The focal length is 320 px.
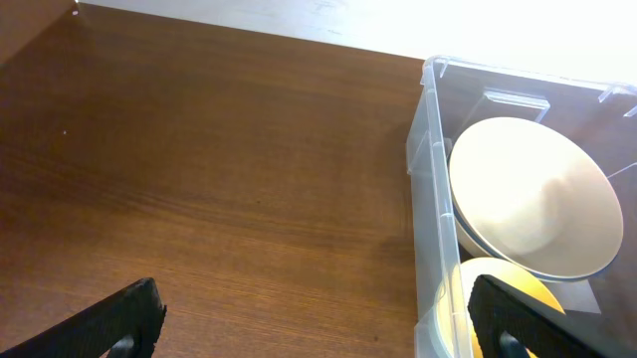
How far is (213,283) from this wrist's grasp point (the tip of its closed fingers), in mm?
291

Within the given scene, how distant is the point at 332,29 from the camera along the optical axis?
0.610m

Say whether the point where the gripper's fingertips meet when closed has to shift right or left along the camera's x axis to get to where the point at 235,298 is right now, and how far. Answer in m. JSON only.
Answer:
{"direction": "left", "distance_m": 0.089}

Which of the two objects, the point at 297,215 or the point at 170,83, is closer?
the point at 297,215

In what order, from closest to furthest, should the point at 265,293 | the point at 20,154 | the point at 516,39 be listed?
the point at 265,293, the point at 20,154, the point at 516,39

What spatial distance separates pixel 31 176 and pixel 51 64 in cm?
23.2

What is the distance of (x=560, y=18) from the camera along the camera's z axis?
54.0 cm

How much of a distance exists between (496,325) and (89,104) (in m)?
0.575

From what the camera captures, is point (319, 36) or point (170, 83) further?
point (319, 36)

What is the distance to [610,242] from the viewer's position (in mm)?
349

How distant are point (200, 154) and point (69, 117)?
0.670 ft

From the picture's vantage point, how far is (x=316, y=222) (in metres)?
0.406

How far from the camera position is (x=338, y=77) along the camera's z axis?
1.883 ft

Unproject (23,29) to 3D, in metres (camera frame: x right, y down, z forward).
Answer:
(-0.497, -0.253, 0.538)

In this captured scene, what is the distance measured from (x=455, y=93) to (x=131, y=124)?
0.458 metres

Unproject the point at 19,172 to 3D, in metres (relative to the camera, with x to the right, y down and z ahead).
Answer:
(-0.378, -0.009, 0.403)

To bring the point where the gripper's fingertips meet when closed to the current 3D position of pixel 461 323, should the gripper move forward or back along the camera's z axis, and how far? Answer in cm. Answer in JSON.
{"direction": "forward", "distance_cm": 11.9}

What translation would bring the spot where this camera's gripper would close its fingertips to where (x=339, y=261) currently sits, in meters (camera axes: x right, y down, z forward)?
(0.025, 0.062, 0.284)

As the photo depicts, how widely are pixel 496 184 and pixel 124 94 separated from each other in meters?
0.558

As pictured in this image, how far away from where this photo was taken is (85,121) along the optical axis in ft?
1.506

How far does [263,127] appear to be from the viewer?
0.487 metres

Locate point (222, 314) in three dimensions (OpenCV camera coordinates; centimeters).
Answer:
(-10.1, 14.0, 33.4)

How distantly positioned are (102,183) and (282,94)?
0.943ft

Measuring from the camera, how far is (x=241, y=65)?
0.565 metres

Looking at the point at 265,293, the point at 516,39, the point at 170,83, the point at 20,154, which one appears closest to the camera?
the point at 265,293

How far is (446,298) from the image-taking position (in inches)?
9.54
